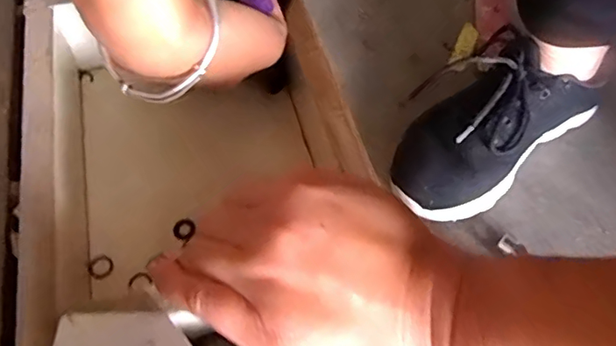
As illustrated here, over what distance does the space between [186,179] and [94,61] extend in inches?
4.91

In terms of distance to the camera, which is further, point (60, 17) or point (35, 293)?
point (60, 17)

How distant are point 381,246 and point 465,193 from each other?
10.63 inches

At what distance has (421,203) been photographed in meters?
0.436

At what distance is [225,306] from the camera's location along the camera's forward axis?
19.2 cm

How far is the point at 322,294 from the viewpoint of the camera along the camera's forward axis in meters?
0.186

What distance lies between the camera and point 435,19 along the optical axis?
0.590m

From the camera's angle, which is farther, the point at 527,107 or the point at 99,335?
the point at 527,107

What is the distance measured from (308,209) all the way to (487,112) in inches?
11.09

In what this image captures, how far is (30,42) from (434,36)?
0.413m

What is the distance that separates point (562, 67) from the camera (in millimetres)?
416

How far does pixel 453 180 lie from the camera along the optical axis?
429 mm

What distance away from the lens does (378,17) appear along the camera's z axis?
60.1cm

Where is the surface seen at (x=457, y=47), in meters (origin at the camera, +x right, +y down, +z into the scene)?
(0.160, -0.134, 0.557)

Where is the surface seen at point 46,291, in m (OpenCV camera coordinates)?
(-0.116, 0.052, 0.226)

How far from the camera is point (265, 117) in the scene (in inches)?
13.40

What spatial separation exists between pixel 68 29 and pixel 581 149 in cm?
44.4

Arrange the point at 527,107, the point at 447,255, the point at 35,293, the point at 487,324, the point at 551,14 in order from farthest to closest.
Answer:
the point at 527,107
the point at 551,14
the point at 35,293
the point at 447,255
the point at 487,324

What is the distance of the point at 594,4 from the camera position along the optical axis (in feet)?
1.182

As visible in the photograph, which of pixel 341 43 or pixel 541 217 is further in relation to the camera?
pixel 341 43

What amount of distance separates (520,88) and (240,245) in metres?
0.313

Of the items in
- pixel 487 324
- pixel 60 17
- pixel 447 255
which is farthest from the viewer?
pixel 60 17

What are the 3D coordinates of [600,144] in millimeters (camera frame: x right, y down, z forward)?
(270, -26, 485)
